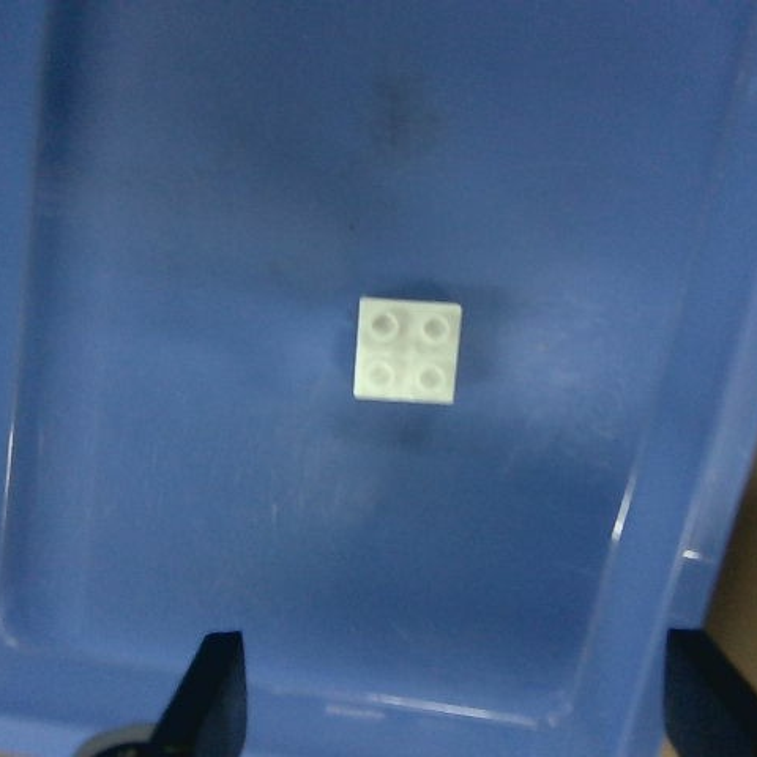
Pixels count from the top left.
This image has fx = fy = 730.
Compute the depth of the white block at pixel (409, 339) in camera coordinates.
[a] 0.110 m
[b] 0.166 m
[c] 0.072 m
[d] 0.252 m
[d] 0.252 m
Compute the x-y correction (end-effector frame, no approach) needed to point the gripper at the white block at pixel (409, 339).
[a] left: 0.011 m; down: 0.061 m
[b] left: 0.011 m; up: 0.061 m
[b] left: 0.011 m; up: 0.061 m
